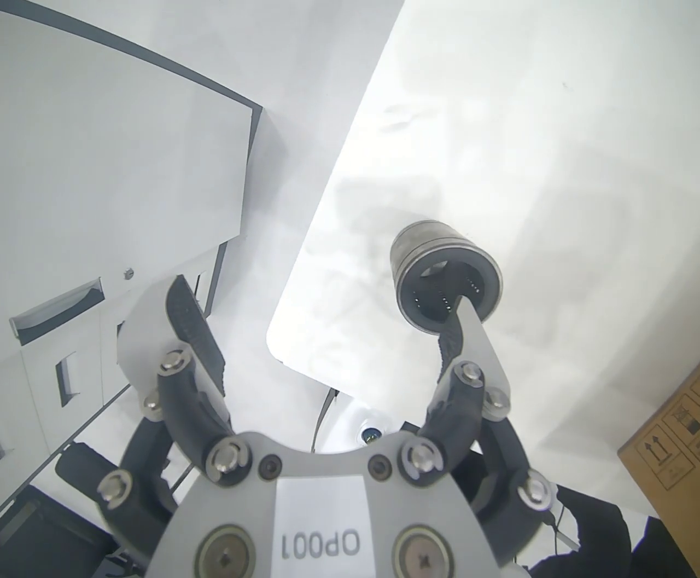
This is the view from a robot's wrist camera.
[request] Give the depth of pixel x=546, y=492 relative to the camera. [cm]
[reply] Somewhere near 6.2 cm.
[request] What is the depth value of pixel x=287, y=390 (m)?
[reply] 1.128 m or so.
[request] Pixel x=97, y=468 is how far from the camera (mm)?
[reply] Around 967 mm.
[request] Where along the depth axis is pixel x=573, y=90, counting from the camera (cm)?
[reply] Close to 14.2 cm.
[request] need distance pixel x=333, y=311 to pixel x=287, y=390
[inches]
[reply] Close to 40.2 in.
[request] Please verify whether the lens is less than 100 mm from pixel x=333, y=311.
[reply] no
